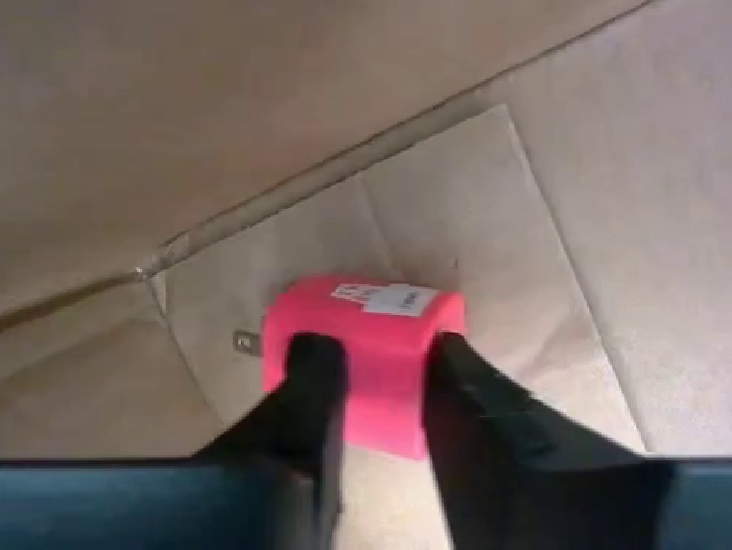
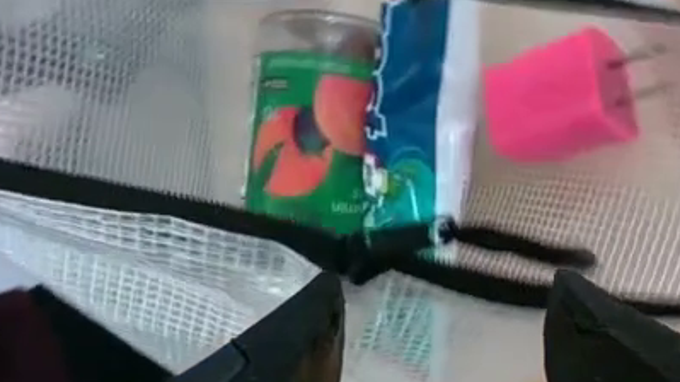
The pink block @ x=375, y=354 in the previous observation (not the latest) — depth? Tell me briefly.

I'd estimate 0.106 metres.

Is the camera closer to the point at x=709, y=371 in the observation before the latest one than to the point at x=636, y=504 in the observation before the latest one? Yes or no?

No.

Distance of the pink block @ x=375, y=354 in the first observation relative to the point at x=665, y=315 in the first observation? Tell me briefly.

Around 0.077 metres.

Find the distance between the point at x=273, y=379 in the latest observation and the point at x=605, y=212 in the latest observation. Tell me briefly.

roughly 0.185 metres

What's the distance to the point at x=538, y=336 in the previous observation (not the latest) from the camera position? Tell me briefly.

Looks like 0.135 metres.

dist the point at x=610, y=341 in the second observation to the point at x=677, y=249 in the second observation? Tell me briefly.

I get 0.146 metres.

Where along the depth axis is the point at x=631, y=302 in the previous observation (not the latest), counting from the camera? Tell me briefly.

Depth: 0.128 metres.

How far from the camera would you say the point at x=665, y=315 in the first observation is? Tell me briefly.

About 0.128 metres.

